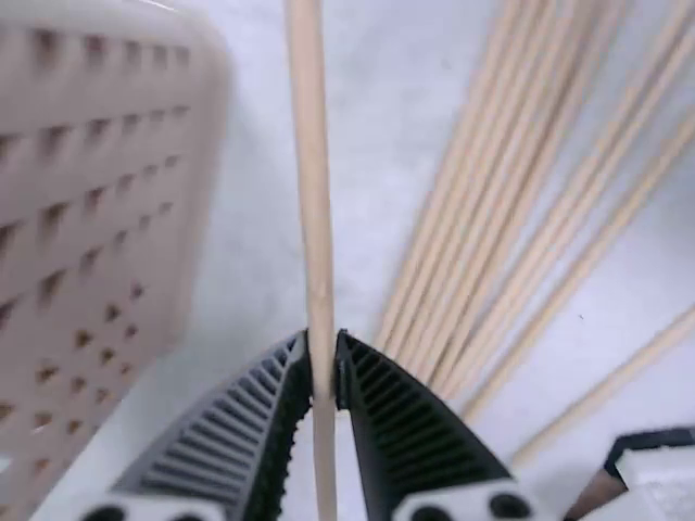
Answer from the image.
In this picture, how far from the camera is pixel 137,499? 7.4 cm.
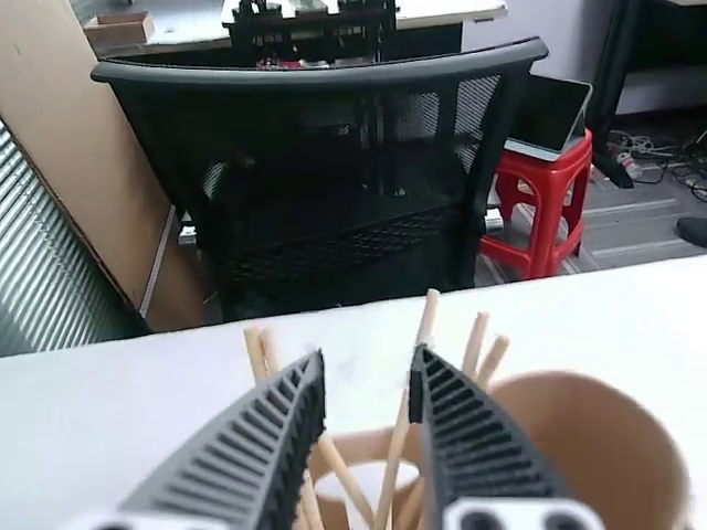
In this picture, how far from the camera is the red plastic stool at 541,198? 139.3 cm.
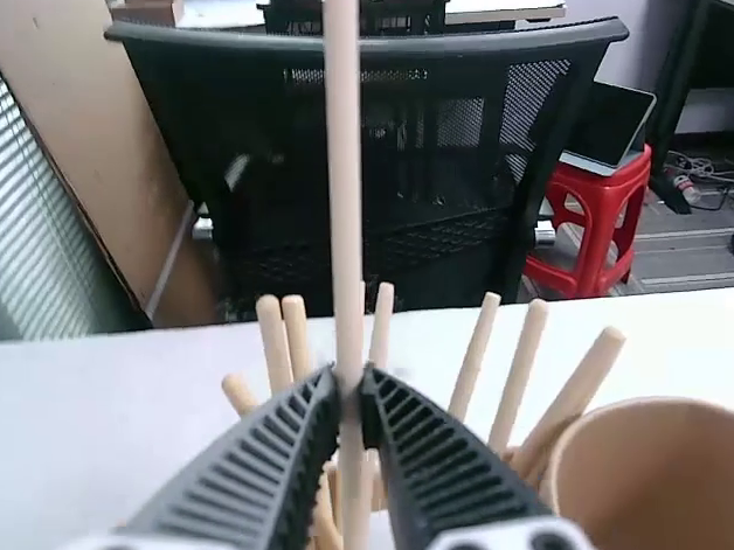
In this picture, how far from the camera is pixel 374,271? 72.5 cm.
